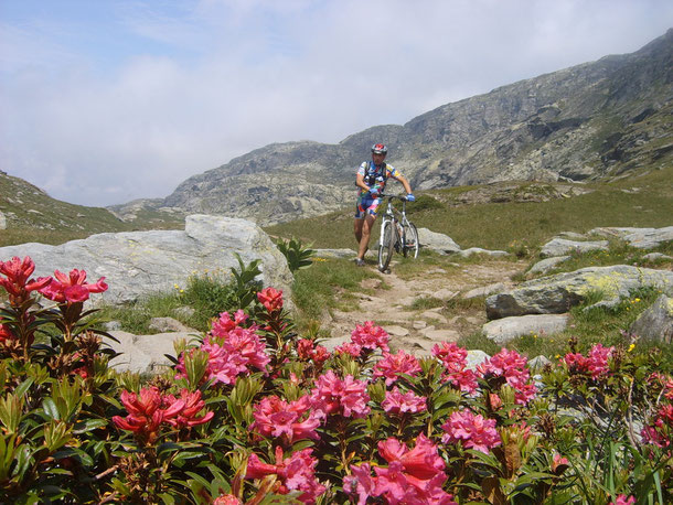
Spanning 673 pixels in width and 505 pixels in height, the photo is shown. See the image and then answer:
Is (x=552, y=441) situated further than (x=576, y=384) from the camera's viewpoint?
No

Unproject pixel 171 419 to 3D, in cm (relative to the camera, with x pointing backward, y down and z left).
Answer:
(-130, 55, 54)

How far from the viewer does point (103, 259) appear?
6.70 metres

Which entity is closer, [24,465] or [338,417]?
[24,465]

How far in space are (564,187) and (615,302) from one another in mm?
35648

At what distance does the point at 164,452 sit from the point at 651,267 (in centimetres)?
1159

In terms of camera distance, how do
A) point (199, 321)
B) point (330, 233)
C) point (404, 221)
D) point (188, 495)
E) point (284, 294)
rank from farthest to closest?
1. point (330, 233)
2. point (404, 221)
3. point (284, 294)
4. point (199, 321)
5. point (188, 495)

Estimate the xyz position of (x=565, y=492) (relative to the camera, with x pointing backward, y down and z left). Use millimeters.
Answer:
(-1406, 856, -816)

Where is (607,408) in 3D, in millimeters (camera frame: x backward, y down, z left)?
(-3123, 1236, -2145)

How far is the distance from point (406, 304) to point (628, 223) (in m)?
21.9

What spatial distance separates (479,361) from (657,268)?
7724mm

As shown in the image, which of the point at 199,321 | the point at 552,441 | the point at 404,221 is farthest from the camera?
the point at 404,221

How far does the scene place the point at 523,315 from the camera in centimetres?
718

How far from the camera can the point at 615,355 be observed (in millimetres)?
3314

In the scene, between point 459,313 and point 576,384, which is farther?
point 459,313

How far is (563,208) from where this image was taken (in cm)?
2677

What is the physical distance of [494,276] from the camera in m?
12.6

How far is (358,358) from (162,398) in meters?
1.67

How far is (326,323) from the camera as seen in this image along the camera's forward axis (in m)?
7.27

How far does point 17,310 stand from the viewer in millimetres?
1623

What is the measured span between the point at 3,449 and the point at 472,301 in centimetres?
844

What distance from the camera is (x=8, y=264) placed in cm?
161

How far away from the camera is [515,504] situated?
1487 mm
